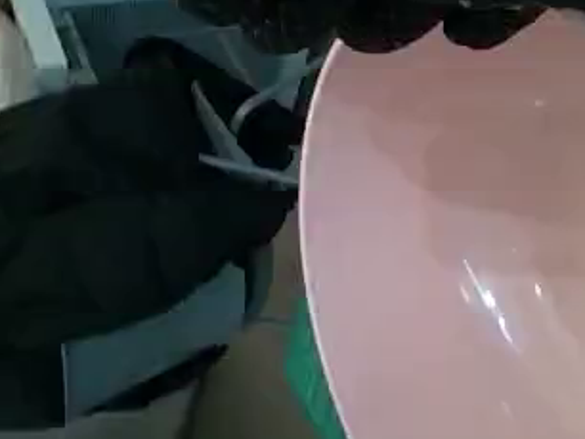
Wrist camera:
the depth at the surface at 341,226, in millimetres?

248 millimetres.

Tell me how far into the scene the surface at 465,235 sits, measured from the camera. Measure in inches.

9.8 inches.

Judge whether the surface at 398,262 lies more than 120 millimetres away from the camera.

Yes.

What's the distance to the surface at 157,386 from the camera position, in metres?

1.273 metres.

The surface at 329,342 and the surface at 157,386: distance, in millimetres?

1070 millimetres.

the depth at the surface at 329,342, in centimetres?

25.3 centimetres.

